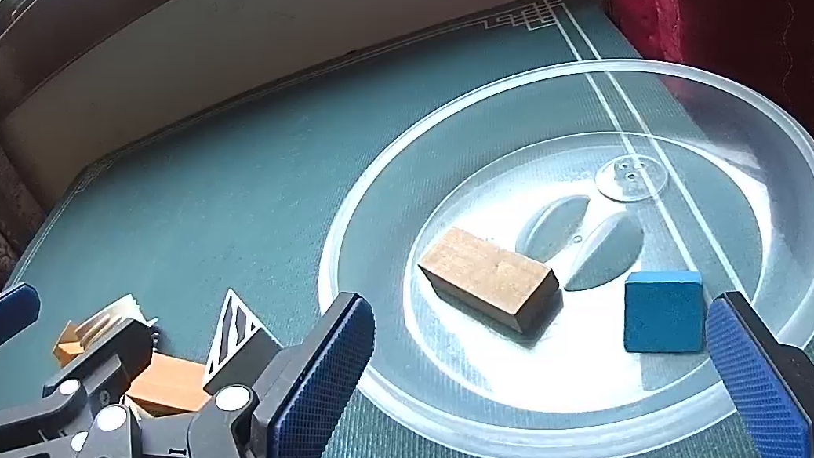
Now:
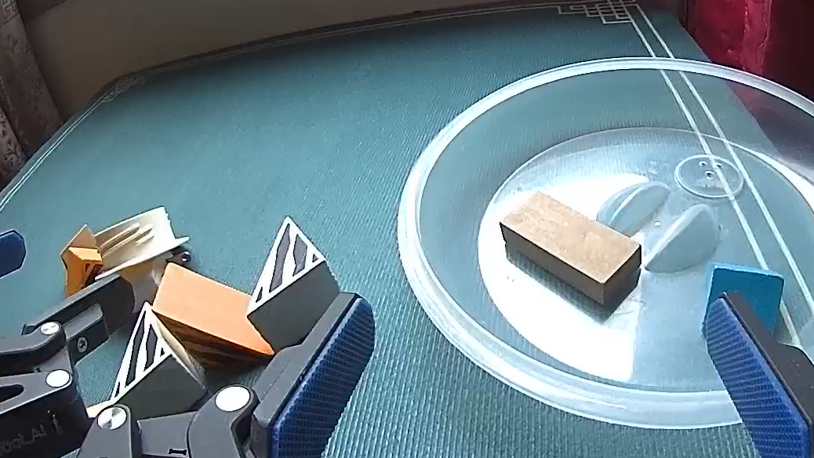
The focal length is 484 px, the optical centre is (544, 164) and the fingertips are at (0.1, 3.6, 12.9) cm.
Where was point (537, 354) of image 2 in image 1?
[463, 393]
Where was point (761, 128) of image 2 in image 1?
[688, 114]
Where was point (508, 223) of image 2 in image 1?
[425, 264]
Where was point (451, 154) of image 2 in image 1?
[371, 198]
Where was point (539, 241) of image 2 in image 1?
[453, 278]
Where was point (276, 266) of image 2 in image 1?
[222, 338]
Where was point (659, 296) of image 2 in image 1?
[582, 316]
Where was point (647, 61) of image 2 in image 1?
[557, 69]
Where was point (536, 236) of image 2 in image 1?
[450, 274]
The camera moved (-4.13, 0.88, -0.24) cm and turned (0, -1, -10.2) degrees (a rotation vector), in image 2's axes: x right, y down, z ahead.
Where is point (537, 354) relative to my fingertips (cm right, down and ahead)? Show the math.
Same point in image 1: (463, 393)
Lens distortion: too large to triangulate
Depth ≈ 17.5 cm
Right of the camera ≈ -0.3 cm
Down from the camera ≈ 7.2 cm
From the fingertips = (right, down, depth) − fingertips = (-0.3, 7.2, 17.5) − (0.1, 3.6, 12.9) = (-0.4, 3.6, 4.6) cm
If I closed now, would that point be between the fingertips? no
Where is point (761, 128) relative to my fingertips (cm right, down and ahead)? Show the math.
Same point in image 1: (688, 114)
Lens distortion: too large to triangulate
Depth ≈ 27.3 cm
Right of the camera ≈ 13.2 cm
Down from the camera ≈ -2.2 cm
From the fingertips = (right, down, depth) − fingertips = (13.2, -2.2, 27.3) − (0.1, 3.6, 12.9) = (13.1, -5.8, 14.4) cm
If I closed now, would that point be between the fingertips? no
